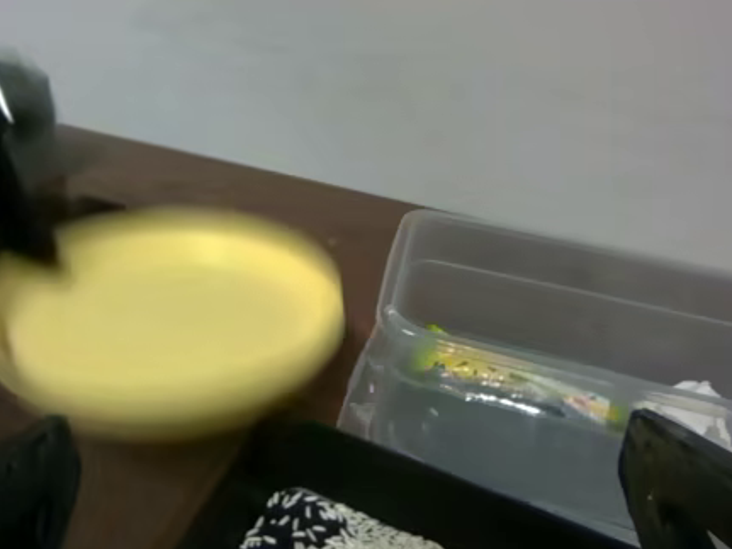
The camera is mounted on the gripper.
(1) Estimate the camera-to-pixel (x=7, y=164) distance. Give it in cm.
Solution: It's 28.1 cm away.
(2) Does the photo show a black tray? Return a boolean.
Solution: True
